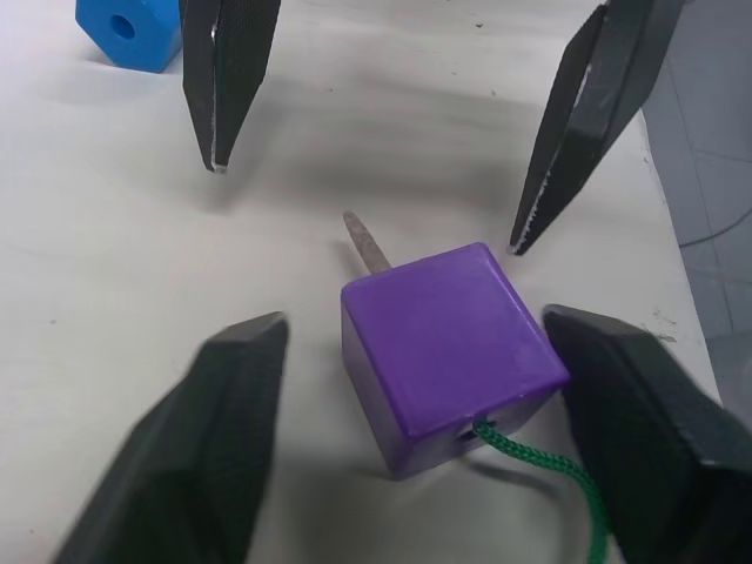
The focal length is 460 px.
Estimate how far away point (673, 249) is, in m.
0.12
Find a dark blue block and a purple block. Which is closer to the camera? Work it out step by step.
Dark blue block: at (123, 29), depth ≈ 14.9 cm
Purple block: at (448, 354), depth ≈ 8.2 cm
Depths: 8.2 < 14.9
Answer: purple block
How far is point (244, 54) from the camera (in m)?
0.11
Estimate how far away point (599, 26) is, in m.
0.09
